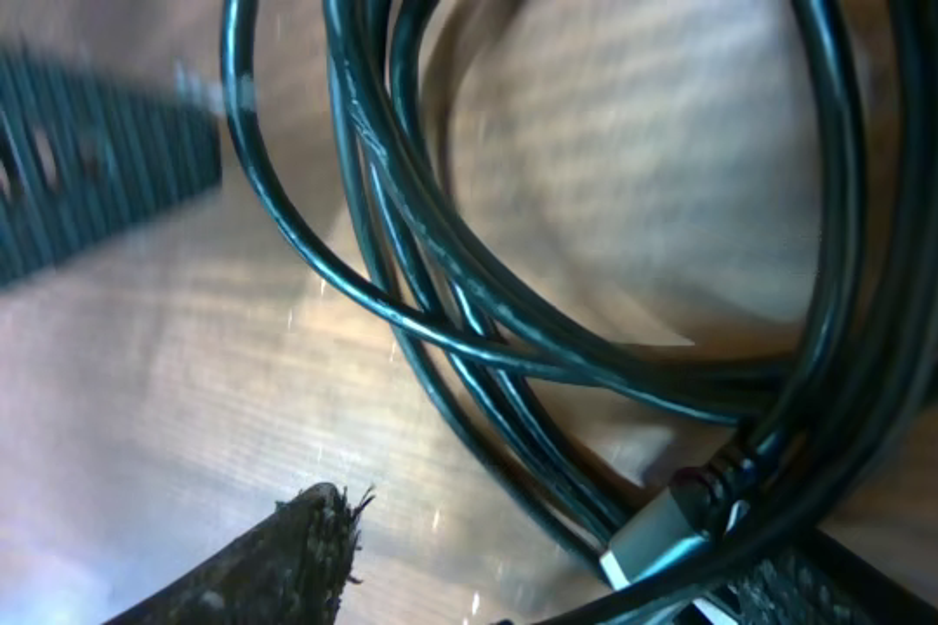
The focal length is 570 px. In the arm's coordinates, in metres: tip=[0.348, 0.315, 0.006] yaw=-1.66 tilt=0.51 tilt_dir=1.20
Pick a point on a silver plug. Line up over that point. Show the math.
Silver plug: at (660, 539)
Where the gripper would land: (585, 474)
Gap right in the image ≈ 0.020 m
Gap up in the image ≈ 0.004 m
Image right, in the arm's axes = (cos(yaw), sin(yaw)) = (cos(-1.66), sin(-1.66)) = (-0.089, -0.996)
Image up, in the arm's axes = (-sin(yaw), cos(yaw)) = (0.996, -0.089)
Move = gap right × image right + gap up × image up = 0.020 × (-0.089, -0.996) + 0.004 × (0.996, -0.089) = (0.002, -0.020) m
New position = tip + move = (0.348, 0.315) + (0.002, -0.020) = (0.350, 0.295) m
Distance to move = √(0.002² + (-0.020)²) = 0.02010 m
Lined up already (within 0.02 m)? 0.02010 ≥ 0.02, so no
